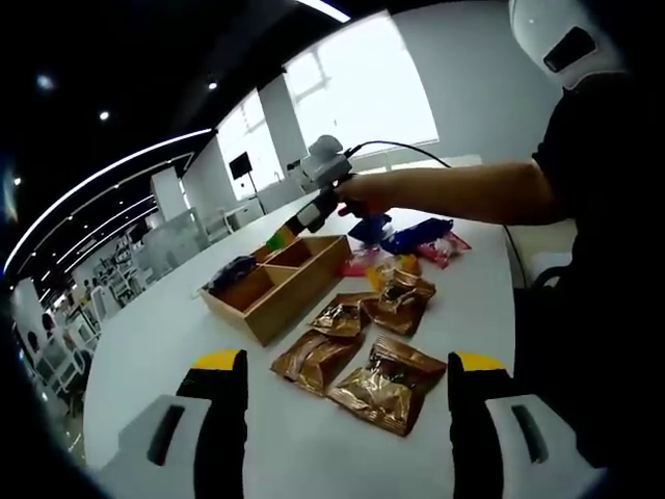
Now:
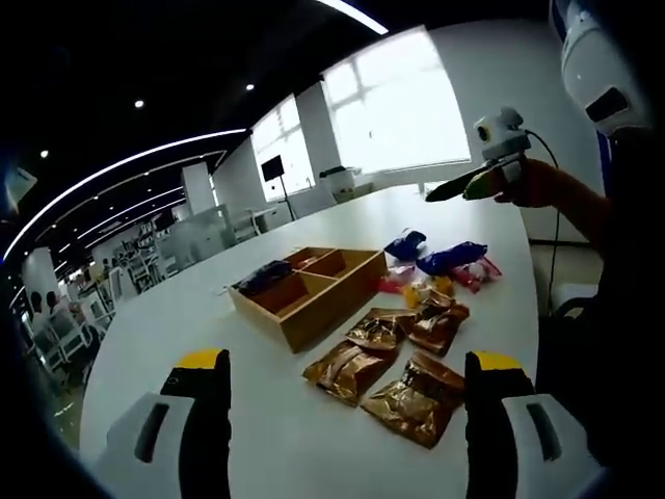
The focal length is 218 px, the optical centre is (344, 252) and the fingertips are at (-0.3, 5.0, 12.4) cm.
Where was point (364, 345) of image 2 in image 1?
[328, 333]
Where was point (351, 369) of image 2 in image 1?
[316, 359]
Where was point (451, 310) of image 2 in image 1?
[416, 289]
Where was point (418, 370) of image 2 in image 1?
[384, 354]
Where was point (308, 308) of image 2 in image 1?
[271, 300]
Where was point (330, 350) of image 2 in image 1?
[296, 341]
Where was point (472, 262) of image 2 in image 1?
[438, 238]
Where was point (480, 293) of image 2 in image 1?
[449, 268]
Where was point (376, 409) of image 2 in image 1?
[343, 398]
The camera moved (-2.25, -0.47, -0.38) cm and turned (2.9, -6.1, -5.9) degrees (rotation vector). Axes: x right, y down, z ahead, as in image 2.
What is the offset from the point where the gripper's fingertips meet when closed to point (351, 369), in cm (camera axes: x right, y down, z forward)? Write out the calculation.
Same point in image 1: (316, 359)
Lens distortion: too large to triangulate
Estimated depth ~ 17.3 cm
Right of the camera ~ 0.6 cm
Down from the camera ~ 10.3 cm
Offset = (right, down, depth) - fingertips = (0.6, 10.3, 17.3) - (-0.3, 5.0, 12.4) = (0.9, 5.3, 4.9) cm
Is that point where the fingertips would close? no
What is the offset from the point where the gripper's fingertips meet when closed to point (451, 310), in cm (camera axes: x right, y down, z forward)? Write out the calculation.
Same point in image 1: (416, 289)
Lens distortion: too large to triangulate
Estimated depth ~ 20.7 cm
Right of the camera ~ 11.4 cm
Down from the camera ~ 6.1 cm
Offset = (right, down, depth) - fingertips = (11.4, 6.1, 20.7) - (-0.3, 5.0, 12.4) = (11.7, 1.1, 8.3) cm
Is that point where the fingertips would close? no
